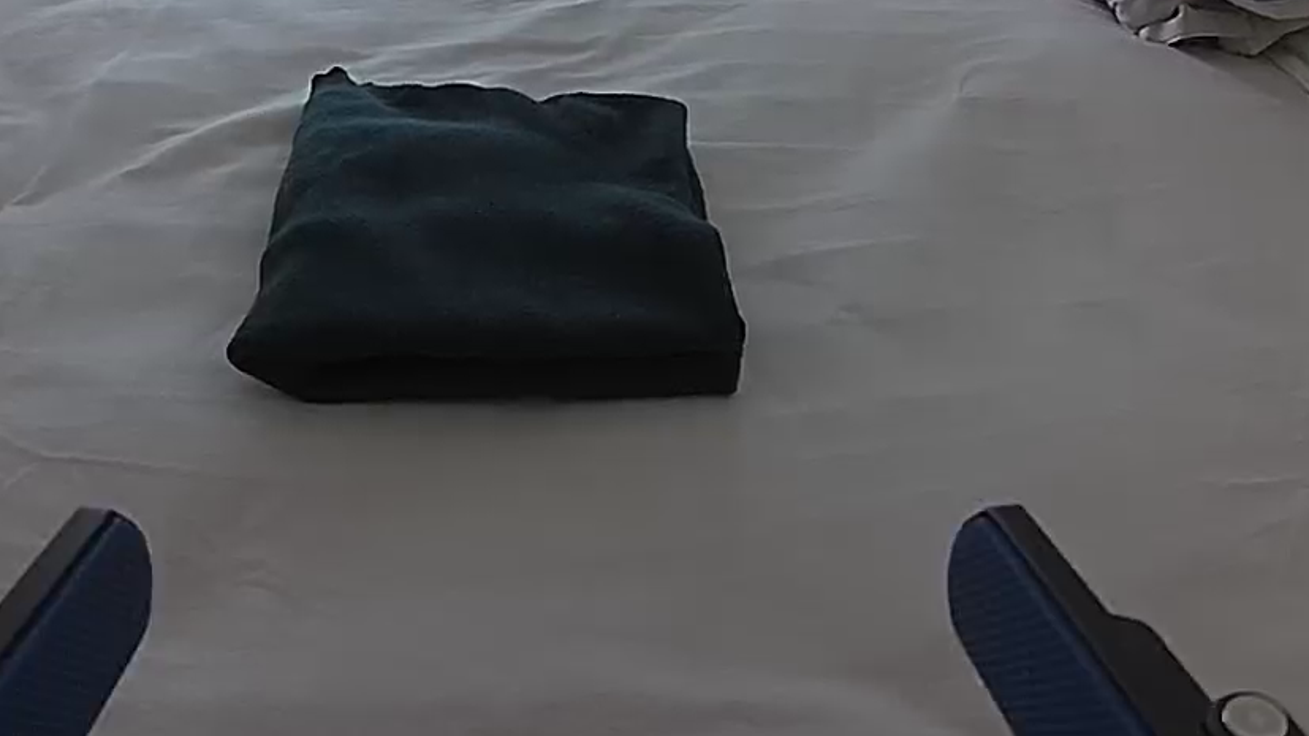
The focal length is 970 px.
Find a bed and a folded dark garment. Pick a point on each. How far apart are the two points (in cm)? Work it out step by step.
Bed: at (546, 716), depth ≈ 28.0 cm
Folded dark garment: at (491, 241), depth ≈ 49.3 cm
Difference in the image plane ≈ 15.0 cm
Depth difference = 49.3 - 28.0 = 21.3 cm
Distance = sqrt(difference in the image plane^2 + depth difference^2) = sqrt(15.0^2 + 21.3^2) = 26.1 cm
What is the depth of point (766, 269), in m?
0.499
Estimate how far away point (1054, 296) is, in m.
0.480
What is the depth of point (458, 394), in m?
0.411
